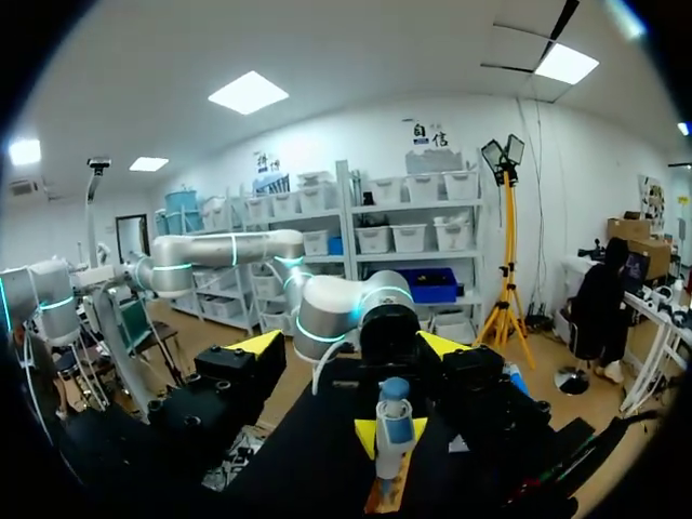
I'm trying to figure out if the spot at pixel <461, 279> or the spot at pixel <222, 323> is closer to the camera. Which?
(a) the spot at pixel <222, 323>
(b) the spot at pixel <461, 279>
b
Quick one: the spot at pixel <186, 209> nearer the lens than the spot at pixel <366, 89>?
(a) Yes
(b) No
b
Is the spot at pixel <267, 131> out past 500 centimetres from the camera?
(a) Yes
(b) No
b
How much distance separates the camera from the spot at pixel <366, 209>?
(a) 90 centimetres
(b) 186 centimetres
b
